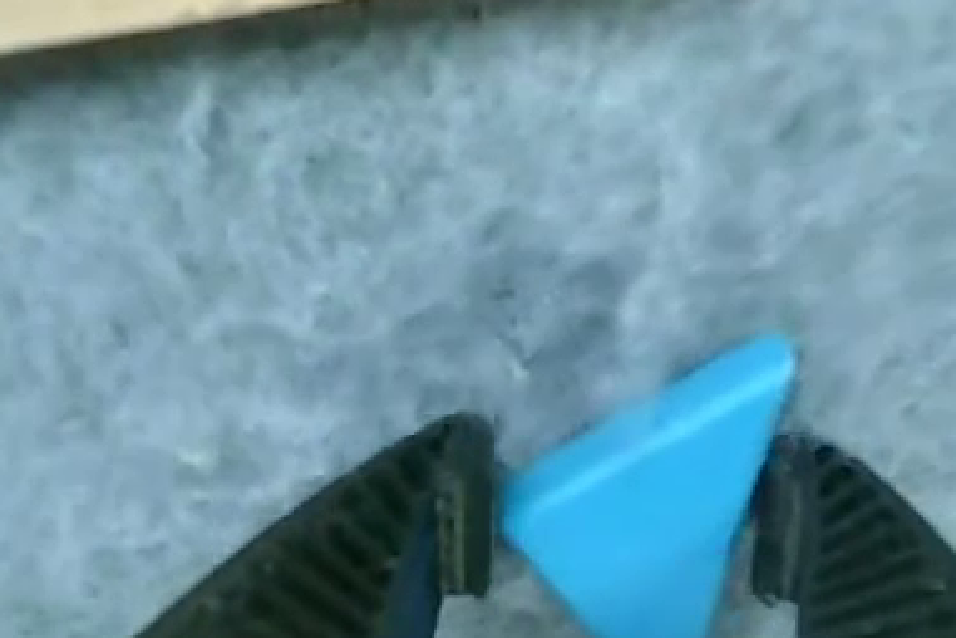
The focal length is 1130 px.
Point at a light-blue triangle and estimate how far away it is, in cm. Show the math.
Pixel: (626, 516)
Edges: (530, 467), (736, 533)
Apparent size = √((736 − 530)² + (533 − 467)²) = 216 px
True size ≈ 2.1 cm
Distance from the camera = focal length × true size / apparent size = 1130 × 2.1 / 216 = 11.0 cm
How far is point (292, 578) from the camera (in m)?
0.10
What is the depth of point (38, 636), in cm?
13.0
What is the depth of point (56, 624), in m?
0.13
